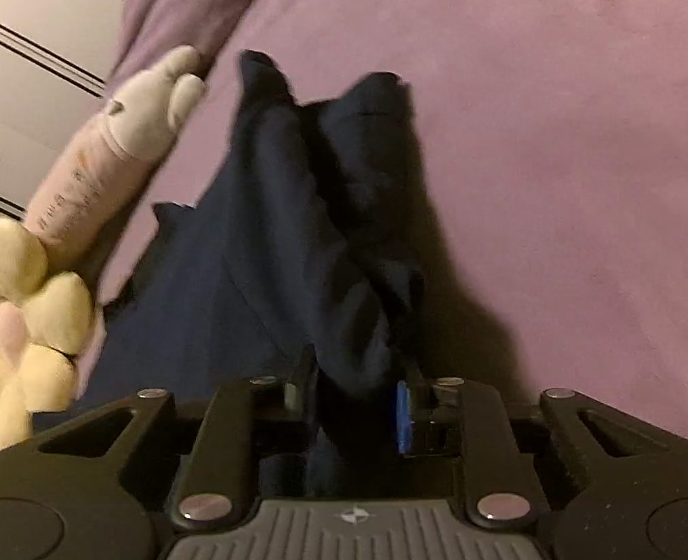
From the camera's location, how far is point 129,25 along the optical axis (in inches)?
31.71

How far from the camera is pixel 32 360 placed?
2.710 feet

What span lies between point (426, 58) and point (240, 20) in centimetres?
61.6

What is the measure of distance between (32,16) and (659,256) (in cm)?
237.3

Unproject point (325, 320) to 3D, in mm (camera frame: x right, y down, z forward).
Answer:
(-6, 12, 153)

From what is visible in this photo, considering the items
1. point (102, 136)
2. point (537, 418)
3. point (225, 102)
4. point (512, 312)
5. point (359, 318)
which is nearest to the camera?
point (537, 418)

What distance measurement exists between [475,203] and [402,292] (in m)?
0.07

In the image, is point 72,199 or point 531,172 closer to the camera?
point 531,172

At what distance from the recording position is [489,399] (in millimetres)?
92

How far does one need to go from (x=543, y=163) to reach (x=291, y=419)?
0.15 meters

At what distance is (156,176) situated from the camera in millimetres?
795

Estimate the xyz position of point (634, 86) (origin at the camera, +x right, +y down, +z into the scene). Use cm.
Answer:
(11.3, -7.4, 16.4)

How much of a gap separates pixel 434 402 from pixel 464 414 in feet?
0.06

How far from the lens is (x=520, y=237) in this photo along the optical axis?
18.8 cm

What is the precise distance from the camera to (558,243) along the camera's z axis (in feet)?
0.57

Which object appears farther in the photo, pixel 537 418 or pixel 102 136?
pixel 102 136

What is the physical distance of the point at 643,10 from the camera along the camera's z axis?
0.548ft

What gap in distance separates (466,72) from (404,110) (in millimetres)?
41

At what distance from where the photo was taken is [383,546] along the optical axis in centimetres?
5.3

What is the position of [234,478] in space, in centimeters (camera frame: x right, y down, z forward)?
(-1.5, 2.8, 6.5)

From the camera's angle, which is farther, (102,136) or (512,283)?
(102,136)

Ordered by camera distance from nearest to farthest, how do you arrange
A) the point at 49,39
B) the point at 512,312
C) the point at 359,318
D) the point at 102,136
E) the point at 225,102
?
1. the point at 359,318
2. the point at 512,312
3. the point at 225,102
4. the point at 102,136
5. the point at 49,39

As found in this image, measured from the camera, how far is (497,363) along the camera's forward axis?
18.1cm
